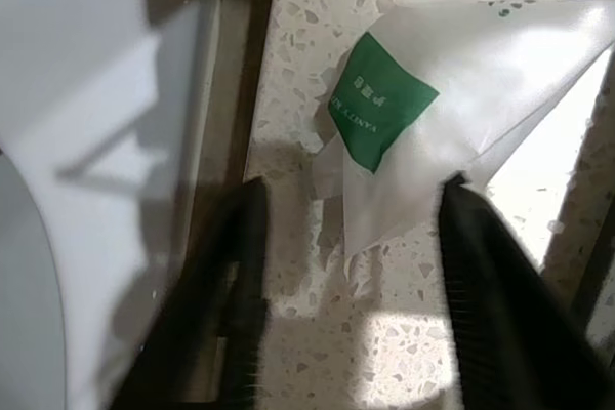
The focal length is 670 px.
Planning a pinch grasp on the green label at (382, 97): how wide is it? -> 2.1cm
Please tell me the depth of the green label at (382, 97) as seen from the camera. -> 16.4cm
